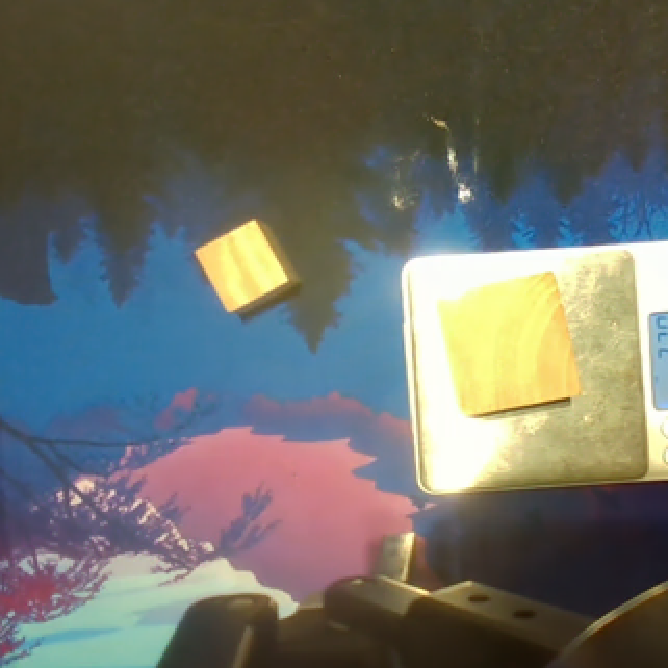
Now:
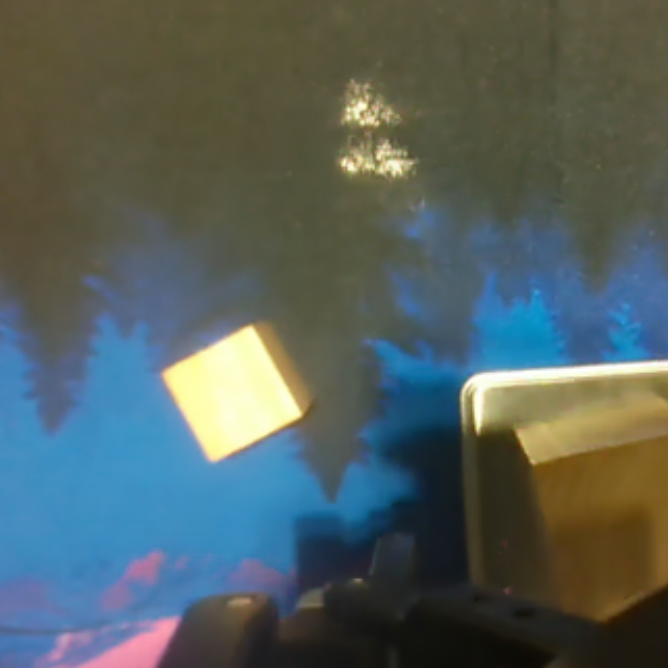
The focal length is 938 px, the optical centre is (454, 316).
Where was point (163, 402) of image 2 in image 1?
[196, 282]
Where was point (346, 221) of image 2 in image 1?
[324, 155]
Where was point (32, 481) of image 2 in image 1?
[106, 337]
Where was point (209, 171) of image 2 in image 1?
[228, 121]
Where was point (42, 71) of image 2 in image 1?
[115, 52]
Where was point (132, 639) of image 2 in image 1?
[175, 451]
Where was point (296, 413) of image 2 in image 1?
[287, 285]
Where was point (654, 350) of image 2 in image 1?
[543, 246]
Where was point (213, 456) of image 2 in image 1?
[228, 309]
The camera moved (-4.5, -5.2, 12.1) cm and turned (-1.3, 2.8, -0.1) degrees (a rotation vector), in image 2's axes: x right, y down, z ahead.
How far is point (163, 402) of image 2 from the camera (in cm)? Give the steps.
Match in image 1: (196, 282)
Lens distortion: small
With the camera's turn undone = (196, 282) rotated by (1.3, -2.8, 0.1) degrees = (146, 260)
Disparity in y = 260 − 402 = -142 px
Pixels from centre = 260 − 316 = -56 px
Depth = (focal length × move down − pixels from centre × move ahead) / disparity = (938 × (-5.2) − (-56) × 12.1) / (-142) = (-4877.6 − (-677.6)) / (-142) = -4200 / (-142) = 29.6 cm
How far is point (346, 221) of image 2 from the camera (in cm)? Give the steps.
Match in image 1: (324, 155)
Lens distortion: small
With the camera's turn undone = (324, 155) rotated by (1.3, -2.8, 0.1) degrees = (277, 131)
Disparity in y = 131 − 221 = -90 px
Pixels from centre = 131 − 316 = -185 px
Depth = (focal length × move down − pixels from centre × move ahead) / disparity = (938 × (-5.2) − (-185) × 12.1) / (-90) = (-4877.6 − (-2238.5)) / (-90) = -2639.1 / (-90) = 29.3 cm
